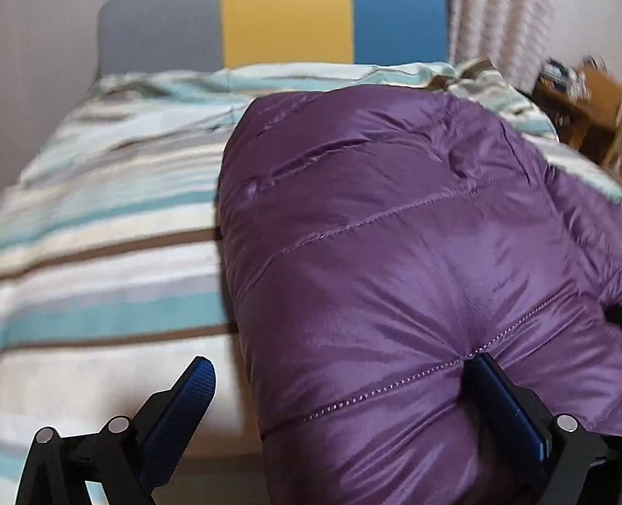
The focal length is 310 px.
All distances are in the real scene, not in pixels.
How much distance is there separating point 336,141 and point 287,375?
0.126m

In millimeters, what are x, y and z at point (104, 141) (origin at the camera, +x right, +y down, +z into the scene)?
(-314, -170, 368)

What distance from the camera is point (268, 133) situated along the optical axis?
197 millimetres

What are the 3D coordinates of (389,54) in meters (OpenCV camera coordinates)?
(0.229, -0.642, 0.823)

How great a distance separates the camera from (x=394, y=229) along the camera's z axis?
0.119 metres

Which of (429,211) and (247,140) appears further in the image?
(247,140)

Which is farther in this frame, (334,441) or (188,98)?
(188,98)

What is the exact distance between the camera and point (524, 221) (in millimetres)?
126

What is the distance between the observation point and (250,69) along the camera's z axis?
2.351 ft

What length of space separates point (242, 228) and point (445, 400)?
12.3 cm

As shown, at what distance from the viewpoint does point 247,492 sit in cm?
10.6

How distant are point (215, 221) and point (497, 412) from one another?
22.4cm

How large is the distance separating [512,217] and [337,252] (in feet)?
0.294

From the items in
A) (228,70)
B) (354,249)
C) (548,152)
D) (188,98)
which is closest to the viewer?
(354,249)

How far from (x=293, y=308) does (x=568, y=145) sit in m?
1.659

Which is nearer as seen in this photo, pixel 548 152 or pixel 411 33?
pixel 548 152

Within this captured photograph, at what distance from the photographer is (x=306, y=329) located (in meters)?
0.098

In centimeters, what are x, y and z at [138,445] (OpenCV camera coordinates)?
(-4.5, 4.7, 5.8)

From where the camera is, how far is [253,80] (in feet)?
2.314

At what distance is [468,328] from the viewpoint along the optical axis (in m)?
0.098

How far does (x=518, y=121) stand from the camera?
62.4 centimetres

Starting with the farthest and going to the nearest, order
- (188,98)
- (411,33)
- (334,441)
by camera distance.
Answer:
1. (411,33)
2. (188,98)
3. (334,441)

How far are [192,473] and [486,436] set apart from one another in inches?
4.98
